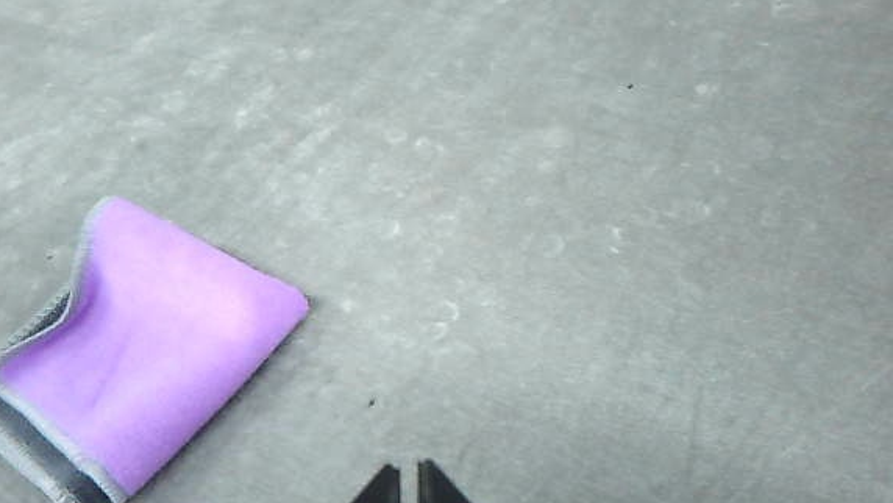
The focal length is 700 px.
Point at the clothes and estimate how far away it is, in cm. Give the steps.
Location: (136, 355)
Edges: (17, 469), (213, 246)
Apparent size = √((213 − 17)² + (469 − 246)²) = 297 px
True size ≈ 12.8 cm
Distance = focal length × true size / apparent size = 700 × 12.8 / 297 = 30.2 cm
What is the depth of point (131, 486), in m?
0.285
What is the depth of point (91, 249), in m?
0.338
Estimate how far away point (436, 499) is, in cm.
10.8
